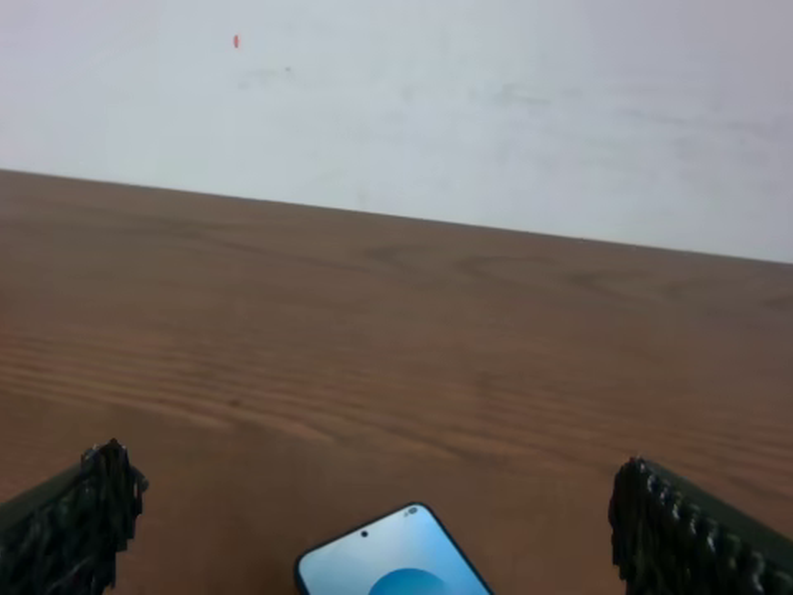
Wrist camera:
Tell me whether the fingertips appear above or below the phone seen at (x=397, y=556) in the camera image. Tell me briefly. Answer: In the camera image, the fingertips are above the phone seen at (x=397, y=556).
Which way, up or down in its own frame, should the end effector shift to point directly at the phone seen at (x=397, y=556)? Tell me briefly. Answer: Go down.
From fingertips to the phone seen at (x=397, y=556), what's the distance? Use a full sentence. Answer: The straight-line distance between the gripper tips and the phone seen at (x=397, y=556) is 17.9 centimeters.
